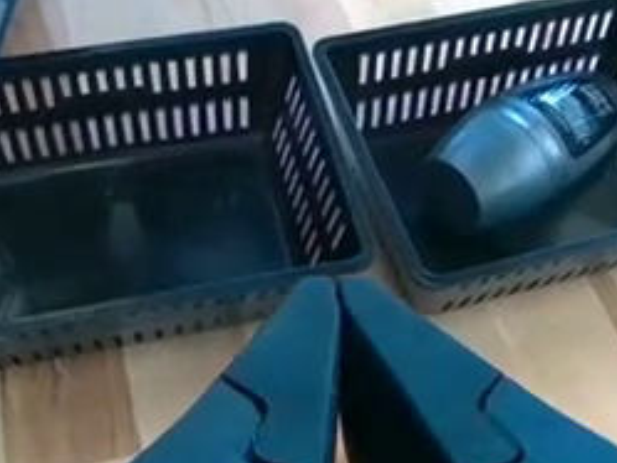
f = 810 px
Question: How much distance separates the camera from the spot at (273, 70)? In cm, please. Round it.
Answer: about 31 centimeters

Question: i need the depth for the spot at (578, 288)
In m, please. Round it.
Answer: about 0.31 meters

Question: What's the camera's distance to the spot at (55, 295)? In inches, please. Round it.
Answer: about 11 inches

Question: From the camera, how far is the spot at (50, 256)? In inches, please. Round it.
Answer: about 12 inches

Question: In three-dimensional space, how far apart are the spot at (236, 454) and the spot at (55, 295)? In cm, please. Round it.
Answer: about 25 centimeters

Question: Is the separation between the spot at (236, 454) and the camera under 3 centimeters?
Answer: no

